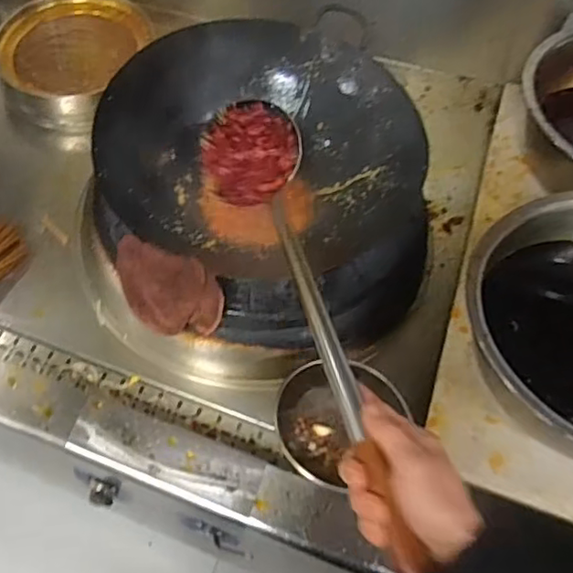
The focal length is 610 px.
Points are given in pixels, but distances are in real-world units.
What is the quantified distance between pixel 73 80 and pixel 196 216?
420 millimetres

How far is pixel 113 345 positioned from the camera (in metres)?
0.925

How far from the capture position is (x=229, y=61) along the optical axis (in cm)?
92.7

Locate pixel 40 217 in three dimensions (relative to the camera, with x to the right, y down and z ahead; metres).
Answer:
(-0.415, -0.116, 0.963)

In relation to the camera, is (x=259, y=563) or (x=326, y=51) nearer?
(x=326, y=51)

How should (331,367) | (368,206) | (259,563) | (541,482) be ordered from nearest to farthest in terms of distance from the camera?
(331,367), (541,482), (368,206), (259,563)

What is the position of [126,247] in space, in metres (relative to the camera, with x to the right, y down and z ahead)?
(-0.190, -0.046, 0.689)

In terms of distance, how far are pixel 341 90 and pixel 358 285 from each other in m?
0.313

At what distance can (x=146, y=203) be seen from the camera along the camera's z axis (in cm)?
83.1

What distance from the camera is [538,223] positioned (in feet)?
2.566

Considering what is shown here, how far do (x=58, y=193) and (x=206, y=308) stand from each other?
1.476ft

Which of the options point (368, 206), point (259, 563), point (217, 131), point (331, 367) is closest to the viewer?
point (331, 367)

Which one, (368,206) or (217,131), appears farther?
(368,206)

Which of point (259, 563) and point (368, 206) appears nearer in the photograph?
point (368, 206)

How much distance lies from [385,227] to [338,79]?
251mm

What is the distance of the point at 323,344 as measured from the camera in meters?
0.561

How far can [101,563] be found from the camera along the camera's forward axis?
1.420m

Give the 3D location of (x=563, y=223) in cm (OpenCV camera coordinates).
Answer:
(30.7, -7.3, 78.3)

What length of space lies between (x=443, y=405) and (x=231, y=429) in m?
0.273

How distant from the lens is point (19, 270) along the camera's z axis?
2.908 ft

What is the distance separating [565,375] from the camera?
99.9cm

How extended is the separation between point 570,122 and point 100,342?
911 mm

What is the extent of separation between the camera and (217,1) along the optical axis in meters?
1.349
